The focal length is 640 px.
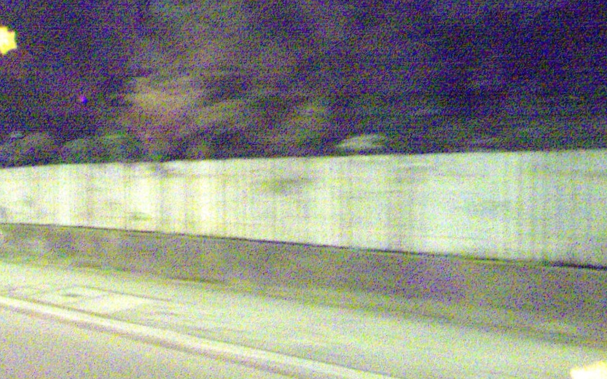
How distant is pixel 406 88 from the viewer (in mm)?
7959

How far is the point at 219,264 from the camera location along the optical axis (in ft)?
25.7

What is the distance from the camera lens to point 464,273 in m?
6.19

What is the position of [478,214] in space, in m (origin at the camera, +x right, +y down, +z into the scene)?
(1.68, 0.24, 6.59)

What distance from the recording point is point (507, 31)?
29716 mm

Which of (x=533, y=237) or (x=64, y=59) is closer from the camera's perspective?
(x=533, y=237)

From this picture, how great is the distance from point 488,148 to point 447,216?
1.11m

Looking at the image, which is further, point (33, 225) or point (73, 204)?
point (33, 225)

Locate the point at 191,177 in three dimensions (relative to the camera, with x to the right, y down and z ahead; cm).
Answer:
(-146, -15, 824)

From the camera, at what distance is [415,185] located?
257 inches

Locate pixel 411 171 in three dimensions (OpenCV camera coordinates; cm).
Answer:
(104, -18, 654)

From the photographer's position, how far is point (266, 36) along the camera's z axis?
331 inches

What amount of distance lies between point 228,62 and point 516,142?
3.76 meters

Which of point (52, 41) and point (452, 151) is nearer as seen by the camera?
point (452, 151)

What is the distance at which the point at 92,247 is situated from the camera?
30.1ft

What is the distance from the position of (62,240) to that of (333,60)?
4988 millimetres

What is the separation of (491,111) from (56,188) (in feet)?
21.6

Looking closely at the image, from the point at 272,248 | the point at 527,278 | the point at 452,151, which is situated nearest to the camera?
the point at 527,278

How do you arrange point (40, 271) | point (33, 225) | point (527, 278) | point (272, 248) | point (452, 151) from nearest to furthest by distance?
1. point (527, 278)
2. point (452, 151)
3. point (272, 248)
4. point (40, 271)
5. point (33, 225)

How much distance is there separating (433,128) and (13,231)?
7162mm

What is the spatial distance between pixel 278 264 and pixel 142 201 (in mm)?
2507

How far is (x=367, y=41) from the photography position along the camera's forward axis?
8224mm

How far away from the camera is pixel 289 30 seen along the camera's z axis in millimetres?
7849
